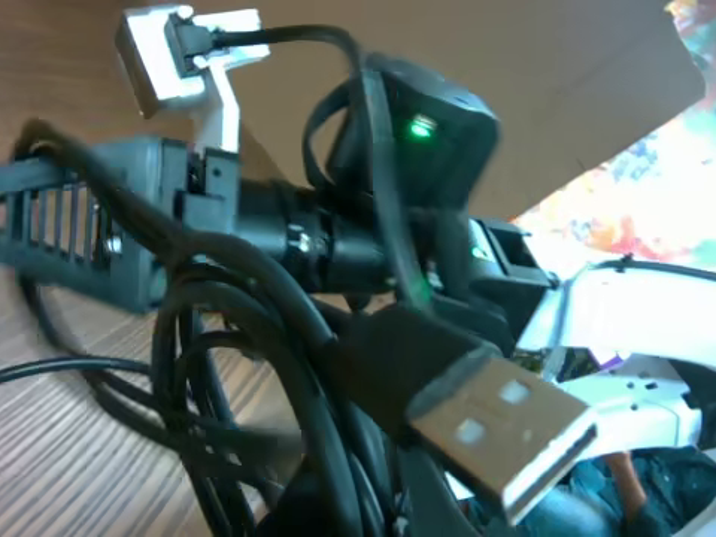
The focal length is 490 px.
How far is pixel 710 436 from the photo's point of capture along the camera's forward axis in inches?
13.60

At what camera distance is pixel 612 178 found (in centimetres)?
224.1

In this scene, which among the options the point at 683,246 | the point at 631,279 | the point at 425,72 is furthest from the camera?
the point at 683,246

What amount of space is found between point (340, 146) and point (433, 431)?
7.09 inches

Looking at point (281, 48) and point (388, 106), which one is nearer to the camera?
point (388, 106)

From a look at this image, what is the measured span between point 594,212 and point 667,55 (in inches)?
66.04

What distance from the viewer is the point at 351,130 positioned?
0.225 metres

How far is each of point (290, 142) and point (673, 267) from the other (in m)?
0.693

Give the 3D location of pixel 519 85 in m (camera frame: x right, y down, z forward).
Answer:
(0.265, -0.298, 0.779)

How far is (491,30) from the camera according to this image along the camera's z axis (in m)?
0.758

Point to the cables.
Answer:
[299,358]

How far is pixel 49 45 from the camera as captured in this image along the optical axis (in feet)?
1.816

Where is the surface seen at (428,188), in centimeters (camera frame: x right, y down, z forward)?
(3.6, -4.0, 24.1)

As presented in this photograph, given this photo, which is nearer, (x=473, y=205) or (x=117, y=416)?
(x=117, y=416)

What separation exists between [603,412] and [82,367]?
1.283 ft

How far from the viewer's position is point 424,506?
6.2 cm

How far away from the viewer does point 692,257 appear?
2.234 meters

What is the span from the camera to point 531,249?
28.6 centimetres
